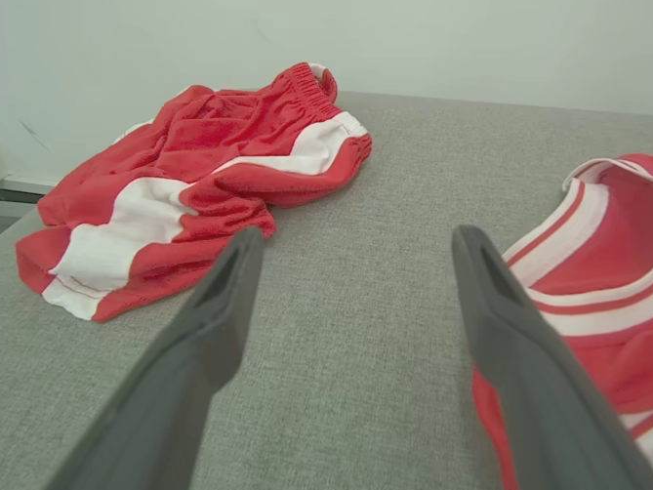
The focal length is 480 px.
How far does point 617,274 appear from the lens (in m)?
0.216

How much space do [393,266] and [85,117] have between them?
0.741m

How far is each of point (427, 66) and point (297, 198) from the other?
0.399m

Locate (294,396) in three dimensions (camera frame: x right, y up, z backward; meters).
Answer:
(-0.014, -0.065, -0.206)

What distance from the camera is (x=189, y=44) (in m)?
0.677

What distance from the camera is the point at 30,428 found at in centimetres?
20.9

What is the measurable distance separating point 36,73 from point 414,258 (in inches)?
31.44

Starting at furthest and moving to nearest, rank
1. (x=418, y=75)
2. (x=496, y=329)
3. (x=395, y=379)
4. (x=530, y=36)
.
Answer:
(x=418, y=75) > (x=530, y=36) > (x=395, y=379) > (x=496, y=329)

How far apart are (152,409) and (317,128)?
0.876 feet

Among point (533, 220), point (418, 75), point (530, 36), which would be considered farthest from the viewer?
point (418, 75)

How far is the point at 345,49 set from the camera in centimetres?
62.0

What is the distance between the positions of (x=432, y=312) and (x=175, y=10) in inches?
24.29

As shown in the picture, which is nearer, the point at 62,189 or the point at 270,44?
the point at 62,189

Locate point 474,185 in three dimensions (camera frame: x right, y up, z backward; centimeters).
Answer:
(9.8, 3.9, -30.7)

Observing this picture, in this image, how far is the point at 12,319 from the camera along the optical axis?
10.31 inches

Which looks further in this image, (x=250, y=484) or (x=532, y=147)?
(x=532, y=147)

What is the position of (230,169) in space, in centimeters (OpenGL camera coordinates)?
(-5.2, 4.2, -26.1)

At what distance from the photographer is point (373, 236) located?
0.275m

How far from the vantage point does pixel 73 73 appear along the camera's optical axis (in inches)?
29.98

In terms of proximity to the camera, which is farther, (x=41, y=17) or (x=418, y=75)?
(x=41, y=17)

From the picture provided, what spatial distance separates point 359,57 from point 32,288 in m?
0.490

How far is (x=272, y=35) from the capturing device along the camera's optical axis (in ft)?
2.090

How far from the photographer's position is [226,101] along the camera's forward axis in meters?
0.399
